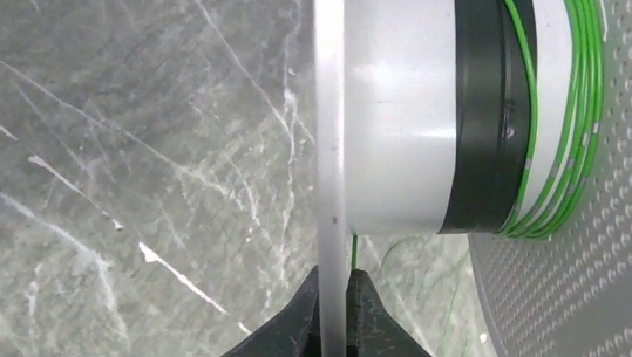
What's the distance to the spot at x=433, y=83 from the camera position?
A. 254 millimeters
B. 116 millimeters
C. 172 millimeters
B. 116 millimeters
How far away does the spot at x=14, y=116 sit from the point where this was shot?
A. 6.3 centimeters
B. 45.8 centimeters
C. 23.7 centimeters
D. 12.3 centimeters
B. 45.8 centimeters
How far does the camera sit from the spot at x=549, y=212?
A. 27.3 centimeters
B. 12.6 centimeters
B. 12.6 centimeters
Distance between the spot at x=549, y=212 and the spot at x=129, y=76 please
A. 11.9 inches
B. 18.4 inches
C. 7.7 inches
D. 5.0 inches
B. 18.4 inches
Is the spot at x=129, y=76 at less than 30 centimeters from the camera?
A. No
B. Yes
A. No
